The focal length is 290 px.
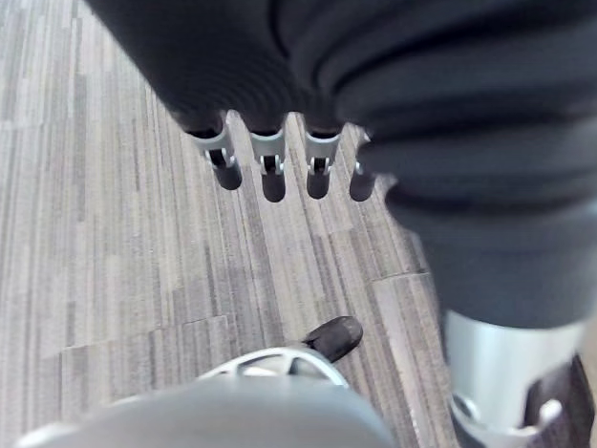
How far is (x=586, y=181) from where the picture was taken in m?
0.04

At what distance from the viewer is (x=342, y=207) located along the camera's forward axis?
63.7 cm

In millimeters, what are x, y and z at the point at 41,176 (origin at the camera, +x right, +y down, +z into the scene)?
(-523, -97, 608)

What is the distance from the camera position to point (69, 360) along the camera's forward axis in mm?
503

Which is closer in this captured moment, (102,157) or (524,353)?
(524,353)

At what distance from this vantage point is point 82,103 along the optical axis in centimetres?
66.7

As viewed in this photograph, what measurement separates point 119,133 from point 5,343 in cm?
44.5

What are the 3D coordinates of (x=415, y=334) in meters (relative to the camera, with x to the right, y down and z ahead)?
(0.226, 0.213, 0.545)

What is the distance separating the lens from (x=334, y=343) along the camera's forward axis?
52.1 cm

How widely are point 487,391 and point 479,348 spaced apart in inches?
0.68

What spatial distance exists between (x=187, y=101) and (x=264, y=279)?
51.9cm

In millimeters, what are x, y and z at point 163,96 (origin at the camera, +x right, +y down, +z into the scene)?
(-37, -35, 83)

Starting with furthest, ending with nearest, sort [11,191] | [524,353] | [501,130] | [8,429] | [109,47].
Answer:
[109,47]
[11,191]
[8,429]
[524,353]
[501,130]

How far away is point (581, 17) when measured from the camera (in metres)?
0.04

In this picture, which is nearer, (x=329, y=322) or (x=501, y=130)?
(x=501, y=130)

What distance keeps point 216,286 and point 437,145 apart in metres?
0.57

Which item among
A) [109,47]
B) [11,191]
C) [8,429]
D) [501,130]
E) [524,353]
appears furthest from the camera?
[109,47]

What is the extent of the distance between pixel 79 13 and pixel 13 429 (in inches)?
35.92

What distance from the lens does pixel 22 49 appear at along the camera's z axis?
716mm

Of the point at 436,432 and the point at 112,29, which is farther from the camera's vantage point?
the point at 436,432

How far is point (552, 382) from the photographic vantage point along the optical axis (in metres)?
0.11

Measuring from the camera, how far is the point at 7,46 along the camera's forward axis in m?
0.72

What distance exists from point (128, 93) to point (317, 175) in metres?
0.70
